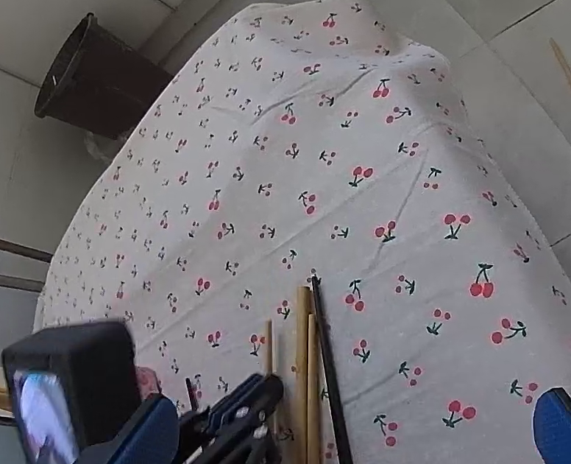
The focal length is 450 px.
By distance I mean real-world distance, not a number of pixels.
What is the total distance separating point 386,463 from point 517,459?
0.234 ft

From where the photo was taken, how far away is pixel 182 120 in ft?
1.462

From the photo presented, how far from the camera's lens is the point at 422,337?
22.2cm

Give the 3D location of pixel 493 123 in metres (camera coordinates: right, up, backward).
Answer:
(0.254, 0.141, -0.512)

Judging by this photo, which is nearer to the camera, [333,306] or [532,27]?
[333,306]

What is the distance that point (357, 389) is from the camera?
238 mm

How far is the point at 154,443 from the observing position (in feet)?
0.318

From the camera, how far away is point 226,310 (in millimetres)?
326

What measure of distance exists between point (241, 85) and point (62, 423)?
0.325 m

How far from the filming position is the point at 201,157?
0.396 m

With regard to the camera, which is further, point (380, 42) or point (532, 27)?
point (532, 27)

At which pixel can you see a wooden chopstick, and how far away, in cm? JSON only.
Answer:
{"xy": [269, 345], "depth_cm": 28.9}

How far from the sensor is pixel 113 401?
14.2cm

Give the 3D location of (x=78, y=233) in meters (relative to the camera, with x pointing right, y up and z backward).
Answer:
(-0.277, 0.003, -0.560)

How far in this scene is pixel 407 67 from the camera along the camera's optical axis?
1.025 ft

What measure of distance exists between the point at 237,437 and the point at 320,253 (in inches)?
4.95

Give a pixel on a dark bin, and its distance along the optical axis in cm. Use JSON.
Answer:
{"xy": [93, 82], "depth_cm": 89.1}

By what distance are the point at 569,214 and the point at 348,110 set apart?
0.949ft
